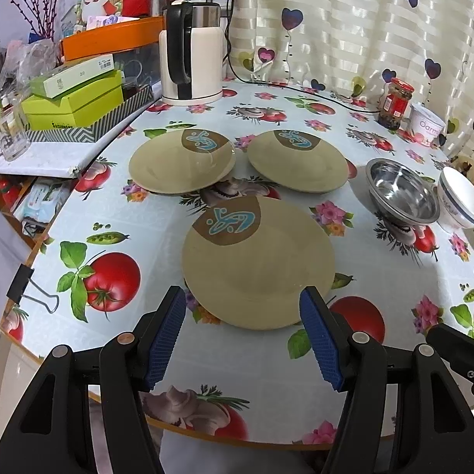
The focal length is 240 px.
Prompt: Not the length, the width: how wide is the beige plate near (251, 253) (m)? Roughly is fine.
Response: around 0.15 meters

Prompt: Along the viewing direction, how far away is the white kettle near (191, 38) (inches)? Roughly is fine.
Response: around 13 inches

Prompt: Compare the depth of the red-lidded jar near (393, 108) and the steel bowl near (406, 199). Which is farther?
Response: the red-lidded jar

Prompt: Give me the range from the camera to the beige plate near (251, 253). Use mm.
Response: around 234 millimeters

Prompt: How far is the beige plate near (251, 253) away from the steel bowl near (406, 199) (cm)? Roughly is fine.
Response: around 26 centimeters

